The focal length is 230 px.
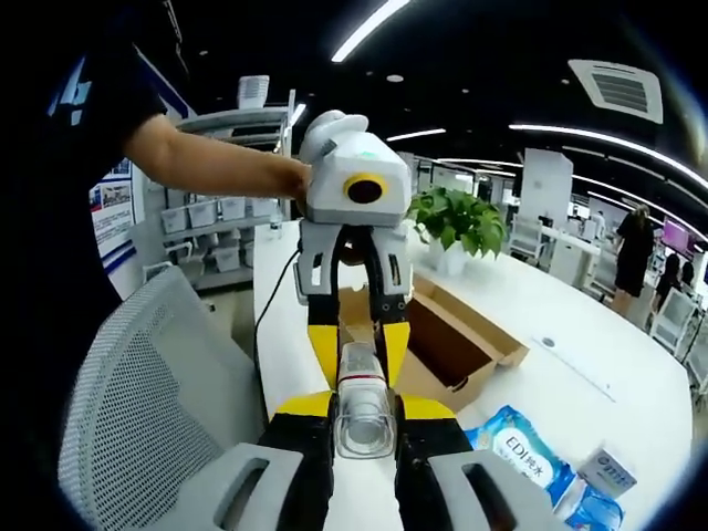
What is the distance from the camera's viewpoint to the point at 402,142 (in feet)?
17.829

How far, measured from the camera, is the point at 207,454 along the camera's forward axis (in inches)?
5.61

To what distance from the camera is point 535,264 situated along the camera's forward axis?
104.59 inches

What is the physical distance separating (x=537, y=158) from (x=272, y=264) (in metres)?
5.835

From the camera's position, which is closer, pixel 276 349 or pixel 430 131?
pixel 276 349

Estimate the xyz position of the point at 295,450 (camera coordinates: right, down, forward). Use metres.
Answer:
(-0.021, 0.052, 0.057)

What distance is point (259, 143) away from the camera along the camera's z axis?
2800 mm

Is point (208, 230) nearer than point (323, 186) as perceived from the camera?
No

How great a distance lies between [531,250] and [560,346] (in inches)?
115.11

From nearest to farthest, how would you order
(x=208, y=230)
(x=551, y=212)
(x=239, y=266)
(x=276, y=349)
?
(x=276, y=349) → (x=208, y=230) → (x=239, y=266) → (x=551, y=212)

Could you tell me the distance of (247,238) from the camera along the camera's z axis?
2479mm

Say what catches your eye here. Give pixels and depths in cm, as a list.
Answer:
- open shoe box [448,345]: 35.7 cm

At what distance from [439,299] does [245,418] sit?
1.617 feet

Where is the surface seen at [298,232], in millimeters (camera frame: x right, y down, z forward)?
(-385, -296, 1288)

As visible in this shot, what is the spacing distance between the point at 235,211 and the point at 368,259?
231.6 cm

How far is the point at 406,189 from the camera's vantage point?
0.500 feet

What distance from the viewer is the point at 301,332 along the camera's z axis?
0.466 meters

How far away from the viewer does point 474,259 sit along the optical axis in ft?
3.230
